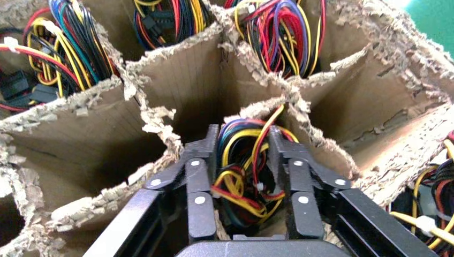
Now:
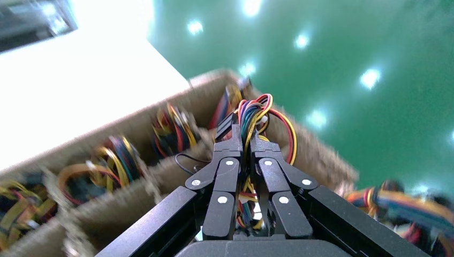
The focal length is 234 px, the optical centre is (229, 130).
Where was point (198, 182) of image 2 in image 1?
on the gripper
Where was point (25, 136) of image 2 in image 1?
out of view
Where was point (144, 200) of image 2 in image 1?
[122, 110]
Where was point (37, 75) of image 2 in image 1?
out of view
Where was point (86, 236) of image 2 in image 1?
[29, 163]
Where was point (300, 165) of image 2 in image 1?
[369, 75]
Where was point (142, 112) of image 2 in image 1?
out of view
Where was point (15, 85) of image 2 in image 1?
out of view
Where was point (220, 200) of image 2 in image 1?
on the gripper
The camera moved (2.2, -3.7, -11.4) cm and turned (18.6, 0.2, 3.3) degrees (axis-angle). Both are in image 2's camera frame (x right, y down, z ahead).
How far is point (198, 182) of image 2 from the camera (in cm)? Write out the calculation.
In image 1: it moves with the camera, so can't triangulate
Depth by eye ≈ 10.3 cm
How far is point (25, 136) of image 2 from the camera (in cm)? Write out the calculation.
In image 1: out of view, so can't triangulate
Depth by eye ≈ 59.8 cm
